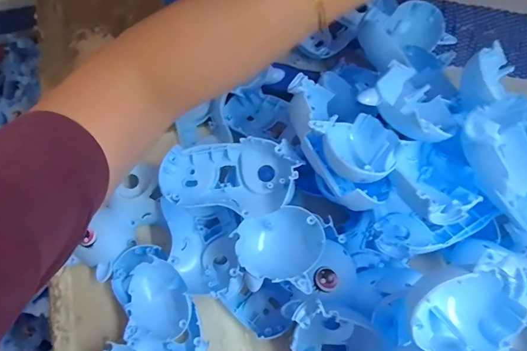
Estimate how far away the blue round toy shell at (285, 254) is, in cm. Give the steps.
Edge pixels: (234, 245), (324, 245)
Real span: about 7.6 cm
Apparent span = 324 - 234 = 90 px
Focal length: about 380 px
Distance from the camera = focal length * real span / apparent span = 380 * 7.6 / 90 = 32.1 cm
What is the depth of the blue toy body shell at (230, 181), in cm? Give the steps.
Edge pixels: (160, 165), (294, 188)
Real span: about 12.3 cm
Apparent span = sqrt((294 - 160)^2 + (188 - 165)^2) = 136 px
Distance from the camera = focal length * real span / apparent span = 380 * 12.3 / 136 = 34.4 cm
